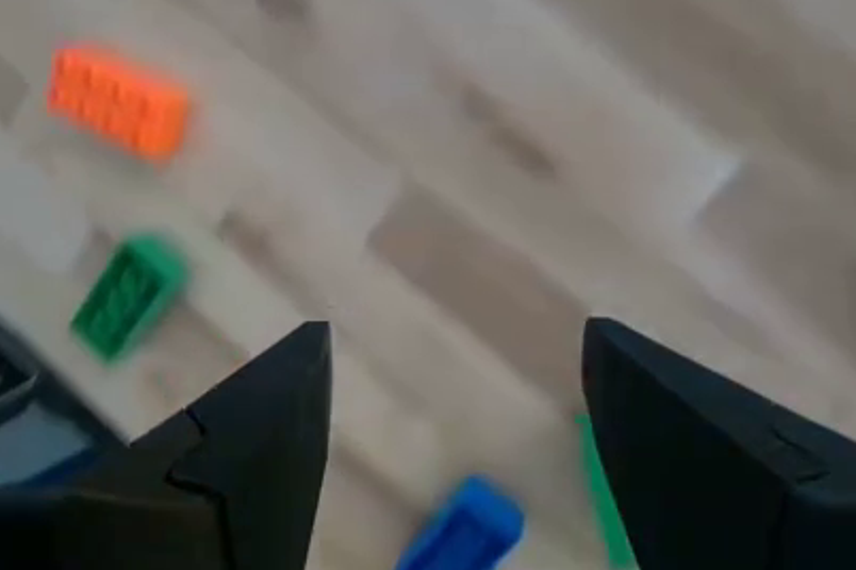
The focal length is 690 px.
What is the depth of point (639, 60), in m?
0.272
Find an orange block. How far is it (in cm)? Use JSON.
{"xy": [111, 96], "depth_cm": 32.7}
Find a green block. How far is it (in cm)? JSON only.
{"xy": [135, 292], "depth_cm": 33.9}
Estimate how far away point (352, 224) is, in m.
0.321
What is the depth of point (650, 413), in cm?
8.2
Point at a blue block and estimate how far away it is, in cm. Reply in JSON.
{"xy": [456, 554], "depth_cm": 32.9}
